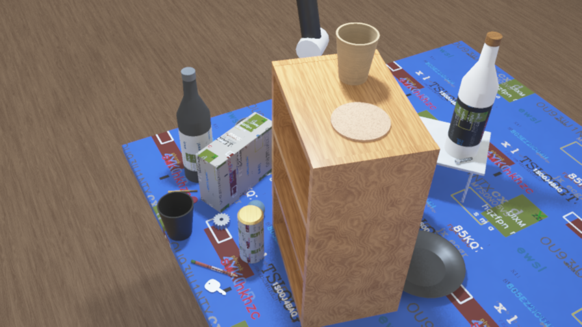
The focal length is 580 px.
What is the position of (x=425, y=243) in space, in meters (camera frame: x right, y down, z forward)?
(0.298, 0.177, 1.277)

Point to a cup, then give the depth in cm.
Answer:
(177, 208), 128.9 cm

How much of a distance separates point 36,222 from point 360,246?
1.786 metres

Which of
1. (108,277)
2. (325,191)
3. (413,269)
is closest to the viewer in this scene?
(325,191)

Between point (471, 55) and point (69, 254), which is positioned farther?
point (69, 254)

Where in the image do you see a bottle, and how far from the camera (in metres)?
[474, 102], 1.211 metres

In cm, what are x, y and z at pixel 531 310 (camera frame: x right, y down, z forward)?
(48.6, 29.7, 116.8)

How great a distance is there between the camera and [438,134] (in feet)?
4.538

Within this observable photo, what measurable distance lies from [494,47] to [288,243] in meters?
0.587

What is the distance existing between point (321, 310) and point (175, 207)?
0.412 m

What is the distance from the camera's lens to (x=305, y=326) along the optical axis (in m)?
1.115

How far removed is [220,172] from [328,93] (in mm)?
398

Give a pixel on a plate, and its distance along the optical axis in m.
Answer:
[434, 267], 1.236 m

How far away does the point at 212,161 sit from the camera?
1253mm

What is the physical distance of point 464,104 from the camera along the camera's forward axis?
4.028 ft

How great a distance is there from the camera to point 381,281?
1.073 metres

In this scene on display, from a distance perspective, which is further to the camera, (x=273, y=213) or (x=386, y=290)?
(x=273, y=213)

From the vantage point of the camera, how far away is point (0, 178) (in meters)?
2.520

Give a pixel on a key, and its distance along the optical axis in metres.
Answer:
[214, 287], 1.189 metres

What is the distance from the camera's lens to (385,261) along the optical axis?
103.0 centimetres

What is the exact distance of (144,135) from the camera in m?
2.748
